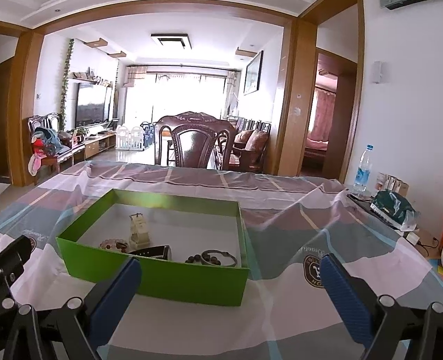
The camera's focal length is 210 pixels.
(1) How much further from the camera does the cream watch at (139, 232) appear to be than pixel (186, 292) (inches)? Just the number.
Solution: 2.8
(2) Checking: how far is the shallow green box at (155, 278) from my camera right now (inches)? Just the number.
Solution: 9.6
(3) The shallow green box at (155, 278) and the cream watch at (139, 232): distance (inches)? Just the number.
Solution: 4.0
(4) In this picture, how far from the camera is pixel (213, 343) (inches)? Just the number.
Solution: 7.8
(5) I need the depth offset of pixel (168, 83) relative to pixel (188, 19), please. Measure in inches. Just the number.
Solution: 88.3
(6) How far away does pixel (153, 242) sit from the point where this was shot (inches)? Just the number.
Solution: 14.9
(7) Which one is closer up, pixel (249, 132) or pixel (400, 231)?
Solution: pixel (400, 231)
